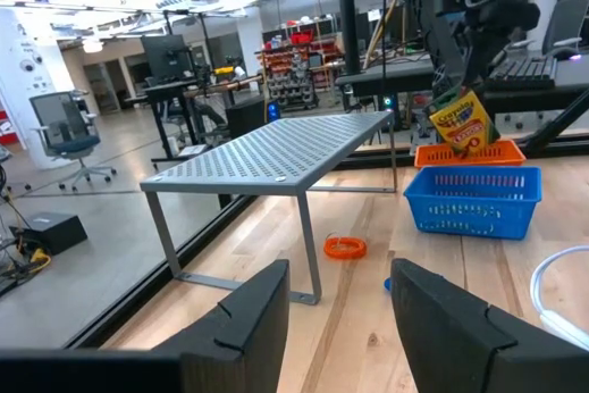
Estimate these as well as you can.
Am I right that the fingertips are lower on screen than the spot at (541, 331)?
no
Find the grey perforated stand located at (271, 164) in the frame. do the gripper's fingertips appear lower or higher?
lower
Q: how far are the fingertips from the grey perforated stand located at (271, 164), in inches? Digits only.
12
